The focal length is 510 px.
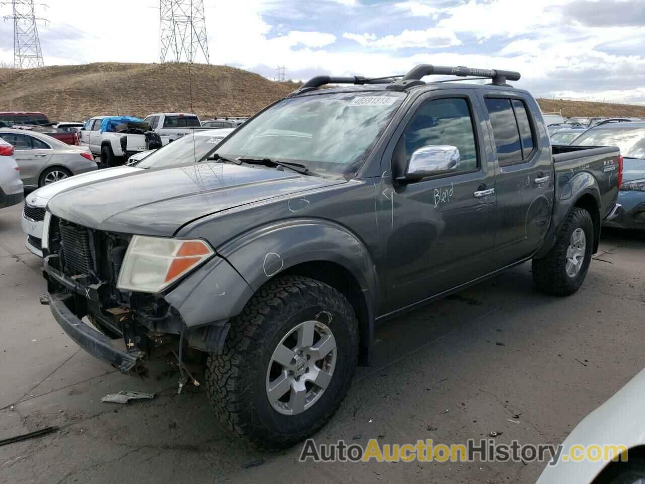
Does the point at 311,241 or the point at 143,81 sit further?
the point at 143,81

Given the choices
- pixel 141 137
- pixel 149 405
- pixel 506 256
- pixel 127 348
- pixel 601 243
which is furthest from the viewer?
pixel 141 137

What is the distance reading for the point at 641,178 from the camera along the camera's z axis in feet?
24.4

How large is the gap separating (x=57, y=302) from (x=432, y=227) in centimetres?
234

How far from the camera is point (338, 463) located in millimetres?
2701

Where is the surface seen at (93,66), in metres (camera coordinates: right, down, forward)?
(-28.09, -21.54, 63.00)

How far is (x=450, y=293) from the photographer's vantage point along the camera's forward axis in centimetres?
381

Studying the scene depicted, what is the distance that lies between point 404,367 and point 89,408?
211cm

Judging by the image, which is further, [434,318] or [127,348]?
[434,318]

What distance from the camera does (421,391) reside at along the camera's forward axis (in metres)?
3.36

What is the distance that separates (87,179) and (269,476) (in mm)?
4137

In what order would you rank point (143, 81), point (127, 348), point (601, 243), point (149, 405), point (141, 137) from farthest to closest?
point (143, 81)
point (141, 137)
point (601, 243)
point (149, 405)
point (127, 348)

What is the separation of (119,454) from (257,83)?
203ft

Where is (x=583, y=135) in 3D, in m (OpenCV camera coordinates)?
(4.66, -1.90, 9.18)

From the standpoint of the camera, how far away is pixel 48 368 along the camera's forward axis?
3.70 meters

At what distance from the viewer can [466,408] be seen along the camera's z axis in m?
3.18

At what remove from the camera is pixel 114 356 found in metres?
2.47

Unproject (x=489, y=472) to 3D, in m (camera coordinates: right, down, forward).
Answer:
(0.85, 1.18, 2.62)

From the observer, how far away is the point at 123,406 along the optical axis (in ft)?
10.5

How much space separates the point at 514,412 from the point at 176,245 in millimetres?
2238

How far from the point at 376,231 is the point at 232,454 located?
57.8 inches

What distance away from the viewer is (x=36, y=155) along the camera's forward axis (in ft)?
35.6

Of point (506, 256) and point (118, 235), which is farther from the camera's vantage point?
point (506, 256)
